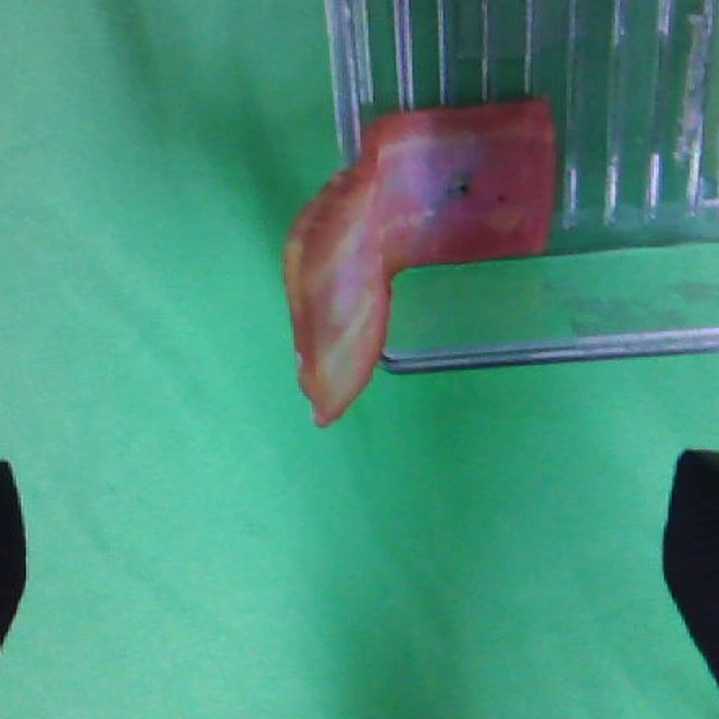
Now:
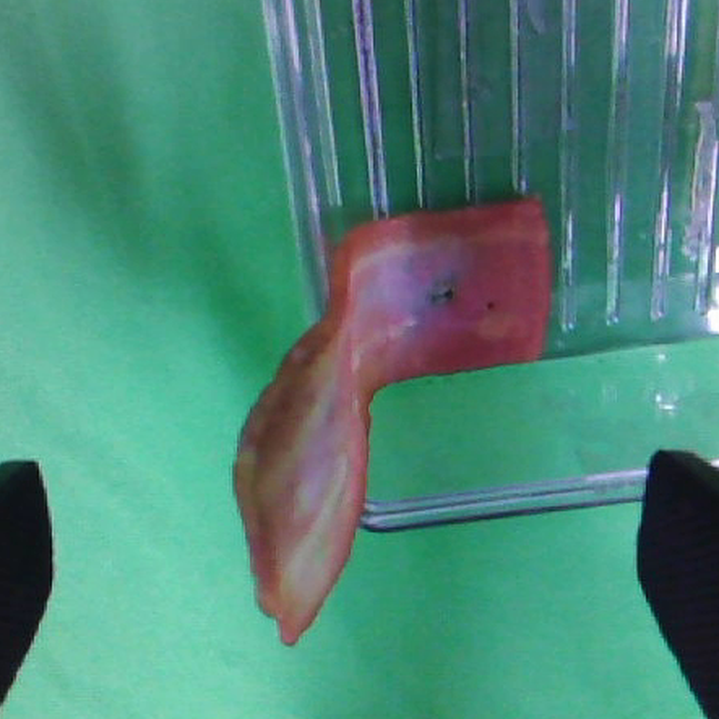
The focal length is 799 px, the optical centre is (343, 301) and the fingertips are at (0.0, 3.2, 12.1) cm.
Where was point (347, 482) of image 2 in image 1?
[372, 317]
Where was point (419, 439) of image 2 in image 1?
[432, 311]
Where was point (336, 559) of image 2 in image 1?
[360, 374]
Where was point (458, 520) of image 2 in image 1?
[465, 366]
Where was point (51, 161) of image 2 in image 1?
[119, 44]
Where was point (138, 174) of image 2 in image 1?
[193, 58]
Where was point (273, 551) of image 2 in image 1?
[313, 337]
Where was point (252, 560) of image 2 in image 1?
[295, 339]
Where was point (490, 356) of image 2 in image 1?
[499, 247]
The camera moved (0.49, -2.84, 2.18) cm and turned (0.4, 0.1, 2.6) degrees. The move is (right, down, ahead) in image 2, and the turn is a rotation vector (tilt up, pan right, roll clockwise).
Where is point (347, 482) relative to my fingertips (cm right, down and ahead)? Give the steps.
Same point in image 1: (372, 317)
Lens distortion: small
Without the rotation = (372, 317) rotated by (-0.4, -0.1, -2.6) degrees = (371, 321)
Disparity in y = 321 − 482 = -161 px
Pixels from centre = 321 − 301 = 20 px
Depth = (focal length × move down − pixels from centre × move ahead) / disparity = (799 × (-2.84) − 20 × 2.18) / (-161) = (-2269.16 − 43.6) / (-161) = -2312.76 / (-161) = 14.4 cm
Right of the camera = (x − centre x) × depth / focal length = (347 − 343) × 14.4 / 799 = 0.1 cm
Down from the camera = (y − centre y) × depth / focal length = (482 − 301) × 14.4 / 799 = 3.3 cm
Offset = (right, down, depth) − fingertips = (0.1, 3.3, 14.4) − (0.0, 3.2, 12.1) = (0.1, 0.1, 2.3) cm
Is that point where the fingertips would close? no
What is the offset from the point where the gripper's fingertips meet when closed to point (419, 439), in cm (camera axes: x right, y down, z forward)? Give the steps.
Same point in image 1: (432, 311)
Lens distortion: small
Without the rotation = (432, 311) rotated by (-0.4, -0.1, -2.6) degrees = (431, 313)
Disparity in y = 313 − 439 = -126 px
Pixels from centre = 313 − 301 = 12 px
Depth = (focal length × move down − pixels from centre × move ahead) / disparity = (799 × (-2.84) − 12 × 2.18) / (-126) = (-2269.16 − 26.16) / (-126) = -2295.32 / (-126) = 18.2 cm
Right of the camera = (x − centre x) × depth / focal length = (419 − 343) × 18.2 / 799 = 1.7 cm
Down from the camera = (y − centre y) × depth / focal length = (439 − 301) × 18.2 / 799 = 3.1 cm
Offset = (right, down, depth) − fingertips = (1.7, 3.1, 18.2) − (0.0, 3.2, 12.1) = (1.7, -0.1, 6.1) cm
Is that point where the fingertips would close? no
